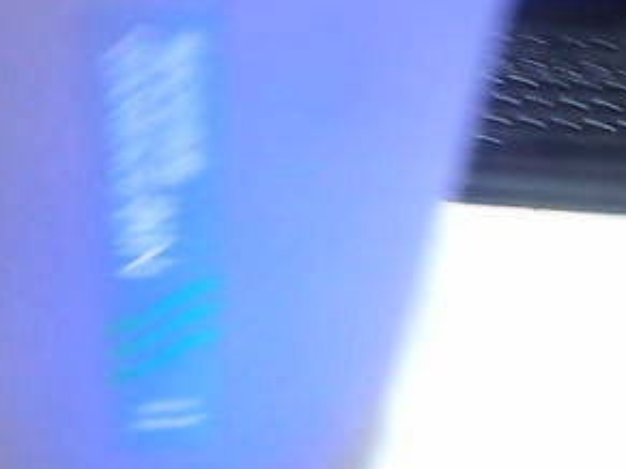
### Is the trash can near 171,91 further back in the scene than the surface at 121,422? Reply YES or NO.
NO

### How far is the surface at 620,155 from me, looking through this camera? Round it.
49 cm

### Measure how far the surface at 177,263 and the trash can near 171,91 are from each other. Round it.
5 cm

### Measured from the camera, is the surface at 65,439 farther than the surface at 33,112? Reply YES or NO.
YES

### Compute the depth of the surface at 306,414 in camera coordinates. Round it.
26 cm

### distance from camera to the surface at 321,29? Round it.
18 cm

